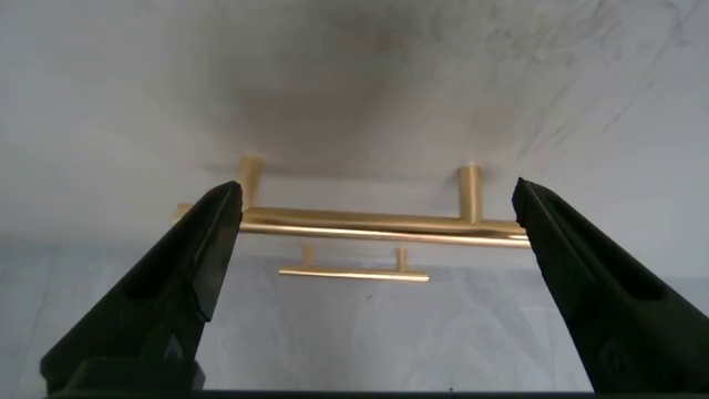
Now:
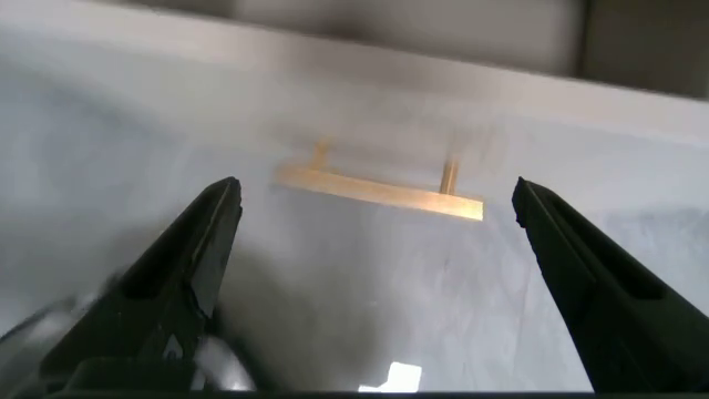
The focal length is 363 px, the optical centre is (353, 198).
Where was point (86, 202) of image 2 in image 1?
out of view
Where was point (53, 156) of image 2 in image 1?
out of view
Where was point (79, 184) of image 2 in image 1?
out of view
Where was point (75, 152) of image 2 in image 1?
out of view
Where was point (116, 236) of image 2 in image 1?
out of view
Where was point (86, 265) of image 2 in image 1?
out of view
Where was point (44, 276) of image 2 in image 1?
out of view
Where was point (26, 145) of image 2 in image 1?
out of view
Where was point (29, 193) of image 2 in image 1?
out of view
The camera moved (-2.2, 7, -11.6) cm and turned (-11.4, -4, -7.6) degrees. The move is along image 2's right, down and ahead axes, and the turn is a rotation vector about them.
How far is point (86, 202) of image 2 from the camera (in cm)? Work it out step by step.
In image 1: out of view, so can't triangulate
Estimated depth ≈ 62.4 cm
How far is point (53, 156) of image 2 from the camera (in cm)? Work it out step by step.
In image 1: out of view, so can't triangulate
Estimated depth ≈ 63.4 cm
